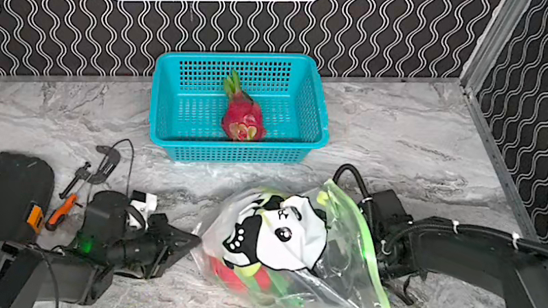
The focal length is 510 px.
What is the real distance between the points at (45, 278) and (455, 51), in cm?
108.5
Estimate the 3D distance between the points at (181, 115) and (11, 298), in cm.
72.4
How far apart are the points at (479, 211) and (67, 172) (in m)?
0.832
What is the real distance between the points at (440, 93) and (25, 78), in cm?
99.8
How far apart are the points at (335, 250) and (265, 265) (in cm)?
11.2
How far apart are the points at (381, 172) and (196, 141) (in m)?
0.394
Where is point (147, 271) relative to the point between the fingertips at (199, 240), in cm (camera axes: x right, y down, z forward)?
-8.6, 4.3, -4.8
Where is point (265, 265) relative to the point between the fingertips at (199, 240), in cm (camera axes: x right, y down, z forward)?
10.1, 1.3, -11.9
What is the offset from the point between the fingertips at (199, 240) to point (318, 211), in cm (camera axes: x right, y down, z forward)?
19.6, -6.1, -6.8
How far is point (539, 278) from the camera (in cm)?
48.3
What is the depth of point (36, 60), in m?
1.235
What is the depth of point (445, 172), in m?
1.073
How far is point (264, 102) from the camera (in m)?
1.177
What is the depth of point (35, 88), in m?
1.221
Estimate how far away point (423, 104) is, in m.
1.198
